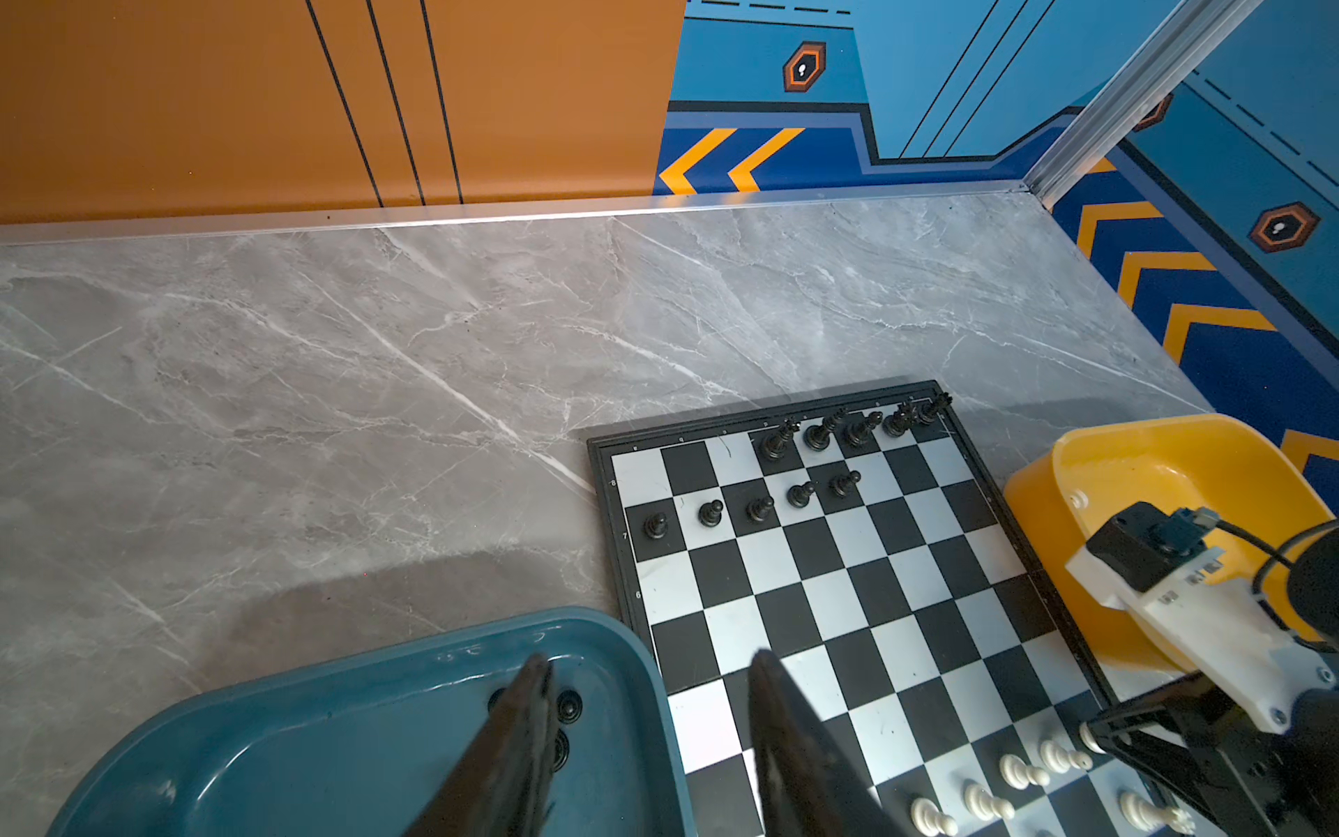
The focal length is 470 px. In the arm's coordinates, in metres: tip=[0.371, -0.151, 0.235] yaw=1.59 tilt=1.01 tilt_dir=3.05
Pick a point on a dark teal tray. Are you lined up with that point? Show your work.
Dark teal tray: at (328, 748)
Where the gripper would land if lowered straight down: (584, 701)
Offset right in the picture ~ -0.132 m
Offset up in the picture ~ -0.018 m
Picture right, in the arm's axes = (cos(yaw), sin(yaw)) = (cos(1.59), sin(1.59)) = (-0.019, 1.000)
Picture up, in the arm's axes = (-sin(yaw), cos(yaw)) = (-1.000, -0.019)
Move = offset right * picture right + offset up * picture up = -0.132 * (-0.019, 1.000) + (-0.018) * (-1.000, -0.019) = (0.021, -0.132) m
New position = tip + move = (0.371, -0.151) + (0.021, -0.132) = (0.392, -0.283) m
Length of the move = sqrt(0.021**2 + (-0.132)**2) = 0.134 m
Lined up (within 0.02 m)? 0.134 >= 0.02, so no
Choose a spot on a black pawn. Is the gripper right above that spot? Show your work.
Black pawn: at (802, 492)
Where the gripper would land if lowered straight down: (584, 701)
Offset right in the picture ~ 0.142 m
Offset up in the picture ~ 0.115 m
Picture right, in the arm's axes = (cos(yaw), sin(yaw)) = (cos(1.59), sin(1.59)) = (-0.019, 1.000)
Picture up, in the arm's axes = (-sin(yaw), cos(yaw)) = (-1.000, -0.019)
Move = offset right * picture right + offset up * picture up = 0.142 * (-0.019, 1.000) + 0.115 * (-1.000, -0.019) = (-0.118, 0.140) m
New position = tip + move = (0.371, -0.151) + (-0.118, 0.140) = (0.253, -0.011) m
Length of the move = sqrt((-0.118)**2 + 0.140**2) = 0.183 m
Lined up (within 0.02 m)? 0.183 >= 0.02, so no
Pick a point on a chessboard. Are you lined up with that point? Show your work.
Chessboard: at (886, 579)
Where the gripper would land if lowered straight down: (584, 701)
Offset right in the picture ~ 0.203 m
Offset up in the picture ~ 0.066 m
Picture right, in the arm's axes = (cos(yaw), sin(yaw)) = (cos(1.59), sin(1.59)) = (-0.019, 1.000)
Picture up, in the arm's axes = (-sin(yaw), cos(yaw)) = (-1.000, -0.019)
Move = offset right * picture right + offset up * picture up = 0.203 * (-0.019, 1.000) + 0.066 * (-1.000, -0.019) = (-0.070, 0.202) m
New position = tip + move = (0.371, -0.151) + (-0.070, 0.202) = (0.301, 0.051) m
Length of the move = sqrt((-0.070)**2 + 0.202**2) = 0.214 m
Lined up (within 0.02 m)? 0.214 >= 0.02, so no
